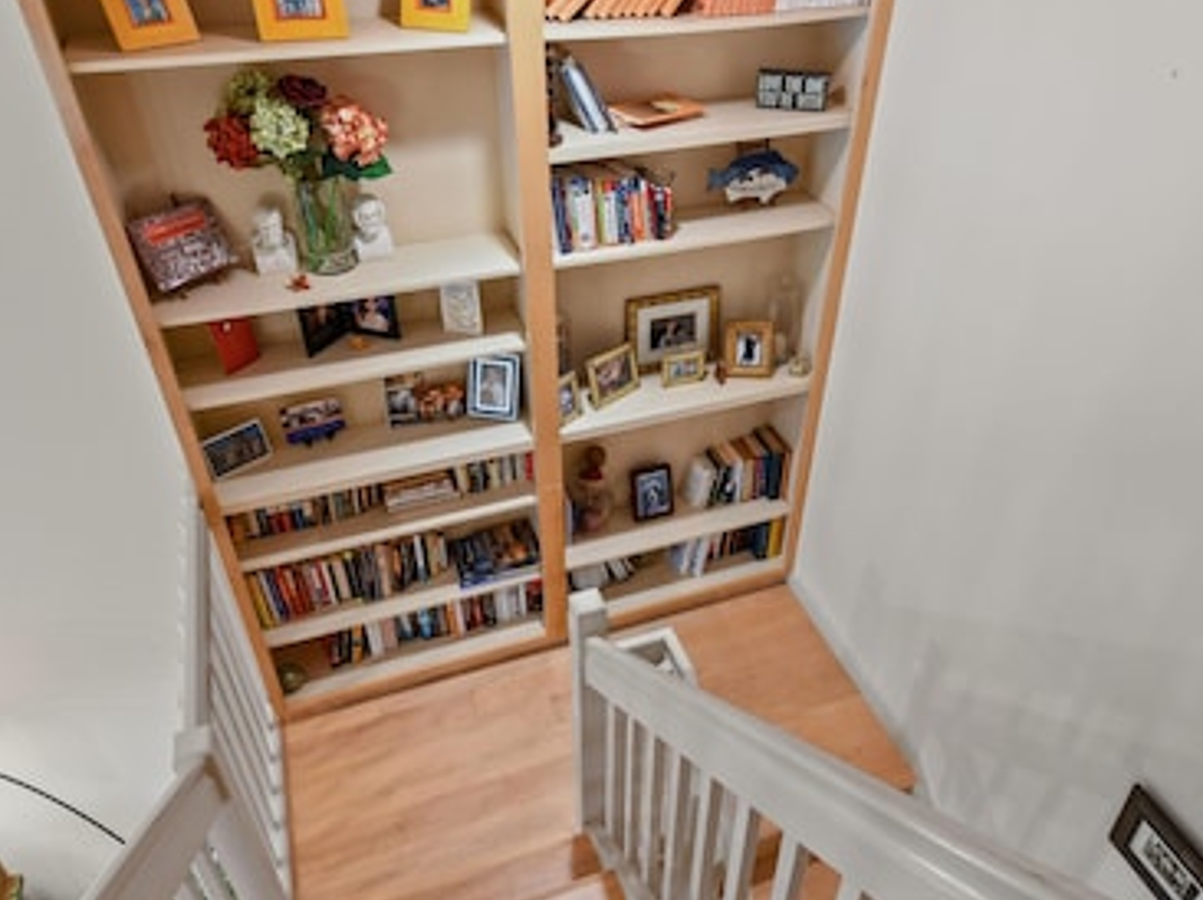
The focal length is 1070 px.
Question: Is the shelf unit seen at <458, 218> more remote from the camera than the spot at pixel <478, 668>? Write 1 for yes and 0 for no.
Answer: 0

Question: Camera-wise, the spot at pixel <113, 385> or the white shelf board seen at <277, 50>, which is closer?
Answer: That's the white shelf board seen at <277, 50>.

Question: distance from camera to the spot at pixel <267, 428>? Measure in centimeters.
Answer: The camera is 290.9 centimeters from the spot at pixel <267, 428>.

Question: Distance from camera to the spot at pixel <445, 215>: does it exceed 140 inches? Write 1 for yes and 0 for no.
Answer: 0

